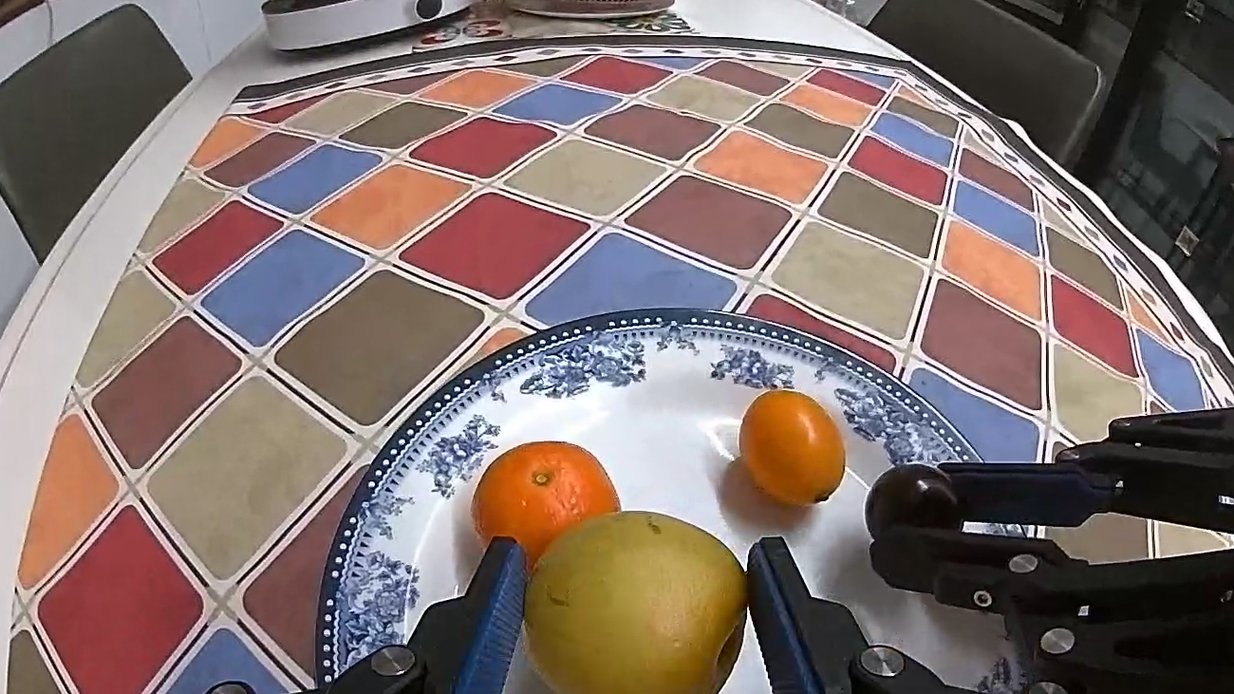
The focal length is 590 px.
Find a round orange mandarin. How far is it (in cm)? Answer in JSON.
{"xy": [546, 495], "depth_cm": 14.4}
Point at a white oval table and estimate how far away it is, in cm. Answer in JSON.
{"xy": [204, 88], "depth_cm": 42.7}
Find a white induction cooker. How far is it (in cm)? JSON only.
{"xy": [368, 10], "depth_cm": 42.2}
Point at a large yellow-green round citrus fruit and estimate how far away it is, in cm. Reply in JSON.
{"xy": [634, 618], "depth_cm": 9.8}
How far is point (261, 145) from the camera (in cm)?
32.9
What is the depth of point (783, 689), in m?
0.086
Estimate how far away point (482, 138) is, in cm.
32.9
